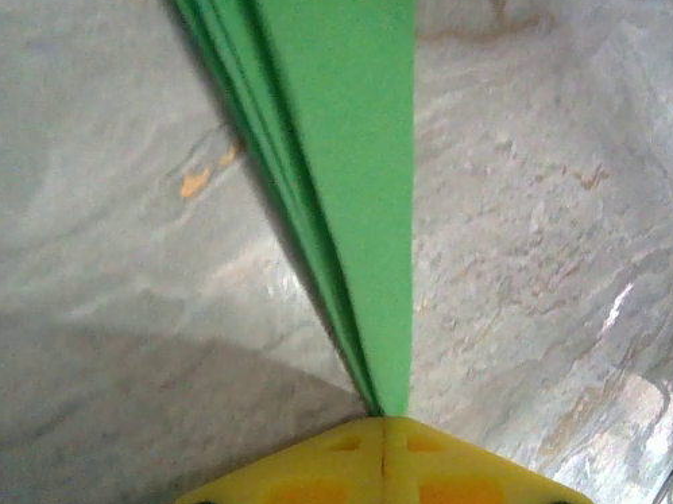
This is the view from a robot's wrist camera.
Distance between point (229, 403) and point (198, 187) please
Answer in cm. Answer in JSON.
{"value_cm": 3.0}
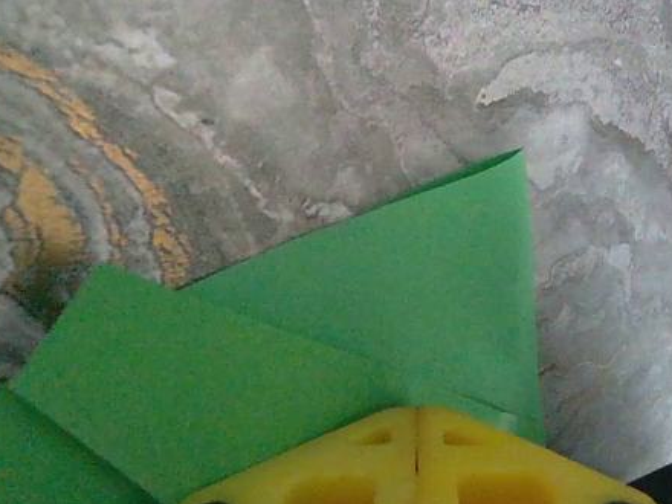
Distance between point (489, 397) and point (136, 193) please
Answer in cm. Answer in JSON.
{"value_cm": 7.6}
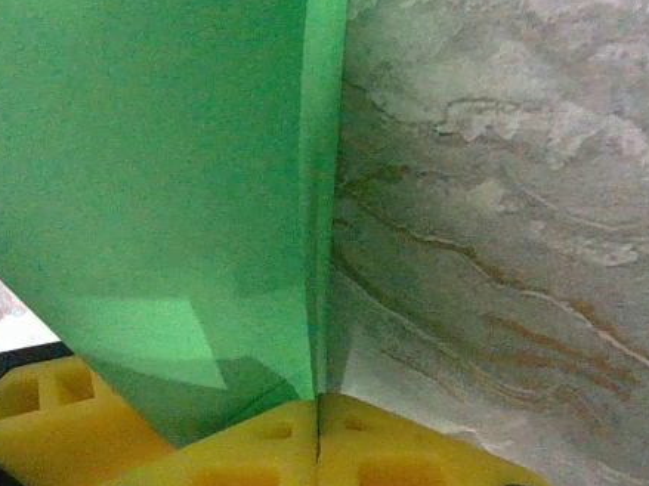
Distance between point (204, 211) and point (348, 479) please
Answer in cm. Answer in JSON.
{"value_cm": 4.2}
